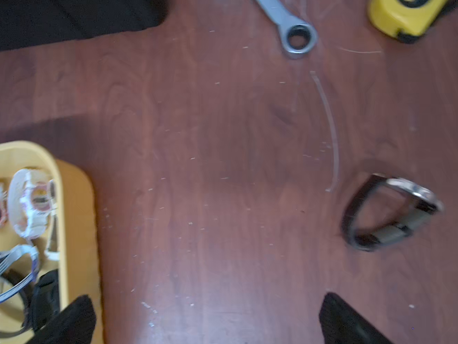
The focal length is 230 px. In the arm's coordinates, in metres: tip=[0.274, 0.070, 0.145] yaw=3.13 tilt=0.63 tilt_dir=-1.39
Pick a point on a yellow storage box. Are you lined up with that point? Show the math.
Yellow storage box: at (79, 223)
Where the gripper would land, going straight down: (231, 253)
Error right in the picture ≈ -0.139 m
Error up in the picture ≈ 0.026 m
Picture right, in the arm's axes = (cos(yaw), sin(yaw)) = (cos(3.13), sin(3.13)) = (-1.000, 0.012)
Picture up, in the arm's axes = (-sin(yaw), cos(yaw)) = (-0.012, -1.000)
Move = error right * picture right + error up * picture up = -0.139 * (-1.000, 0.012) + 0.026 * (-0.012, -1.000) = (0.139, -0.028) m
Target = tip + move = (0.274, 0.070) + (0.139, -0.028) = (0.413, 0.042) m
Length of the move = sqrt(0.139^2 + (-0.028)^2) = 0.142 m
Lined up (within 0.02 m)? 0.142 >= 0.02, so no
